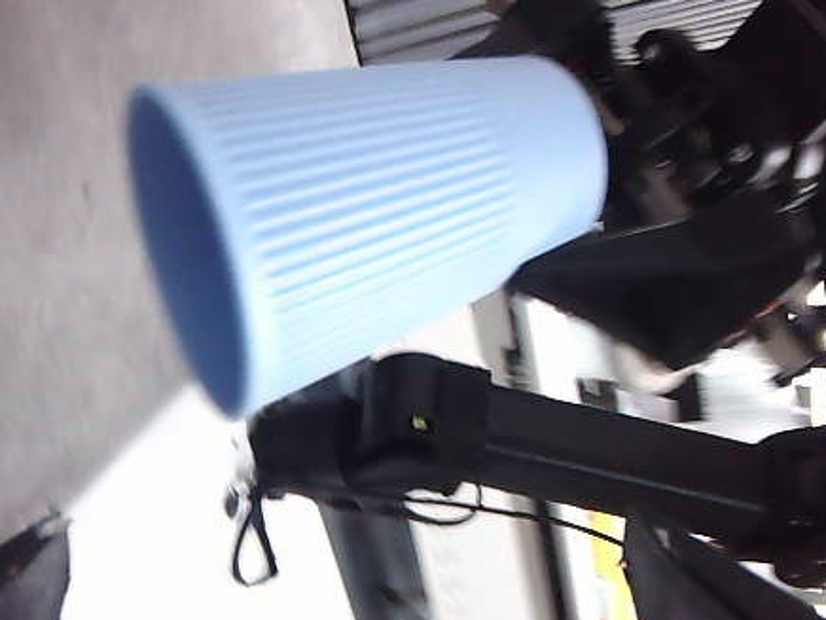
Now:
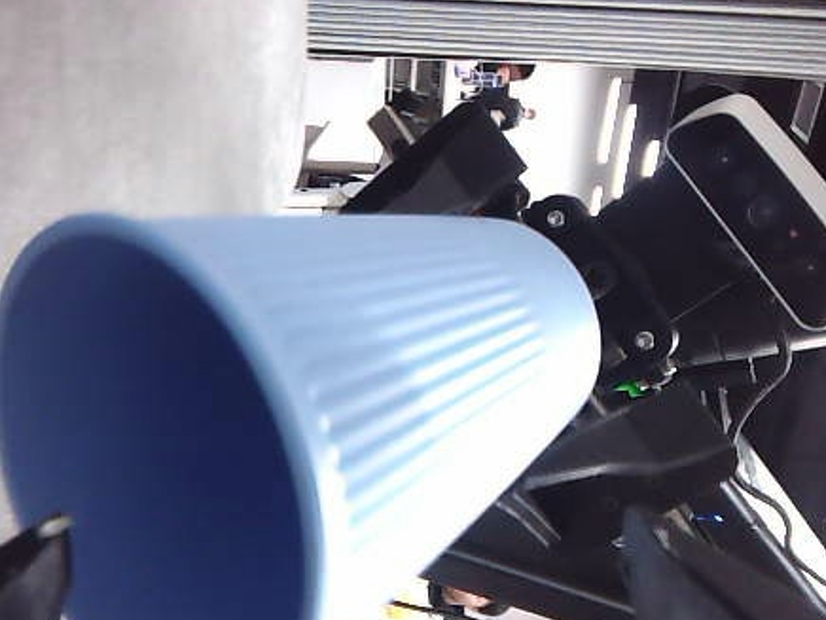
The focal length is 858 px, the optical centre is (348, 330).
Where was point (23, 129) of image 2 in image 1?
[22, 102]
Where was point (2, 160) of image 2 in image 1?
[5, 125]
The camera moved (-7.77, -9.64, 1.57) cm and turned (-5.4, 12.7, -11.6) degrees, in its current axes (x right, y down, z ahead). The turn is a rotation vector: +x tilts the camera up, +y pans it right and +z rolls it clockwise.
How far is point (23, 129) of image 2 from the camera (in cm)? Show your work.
In image 1: (22, 102)
Lens distortion: small
Without the rotation = (22, 102) rotated by (5.4, -12.7, 11.6) degrees = (-163, -112)
Disparity in y = -112 − 129 = -241 px
Pixels from centre = -112 − 330 = -442 px
Depth = (focal length × move down − pixels from centre × move ahead) ÷ disparity = (858 × (-9.64) − (-442) × 1.57) ÷ (-241) = (-8271.12 − (-693.94)) ÷ (-241) = -7577.18 ÷ (-241) = 31.4 cm
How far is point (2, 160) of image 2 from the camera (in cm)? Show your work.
In image 1: (5, 125)
Lens distortion: small
Without the rotation = (5, 125) rotated by (5.4, -12.7, 11.6) degrees = (-189, -91)
Disparity in y = -91 − 160 = -251 px
Pixels from centre = -91 − 330 = -421 px
Depth = (focal length × move down − pixels from centre × move ahead) ÷ disparity = (858 × (-9.64) − (-421) × 1.57) ÷ (-251) = (-8271.12 − (-660.97)) ÷ (-251) = -7610.15 ÷ (-251) = 30.3 cm
